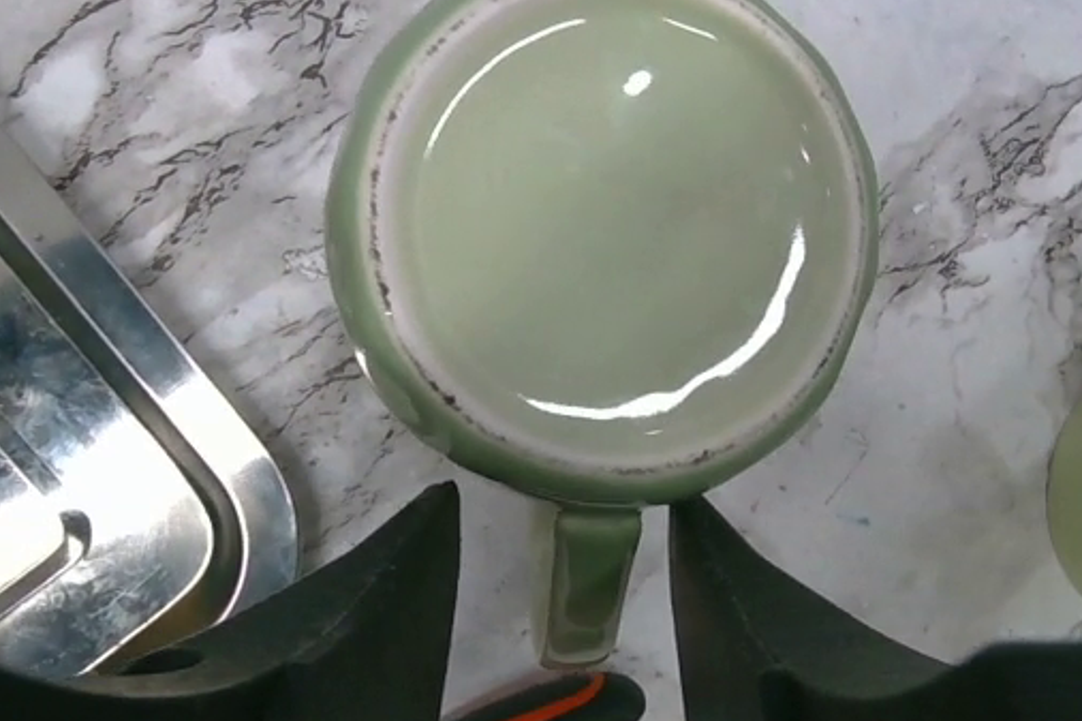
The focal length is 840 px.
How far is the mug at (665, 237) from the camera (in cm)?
11.9
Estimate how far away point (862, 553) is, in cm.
22.0
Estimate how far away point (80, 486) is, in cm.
18.5
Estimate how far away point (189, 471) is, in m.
0.19
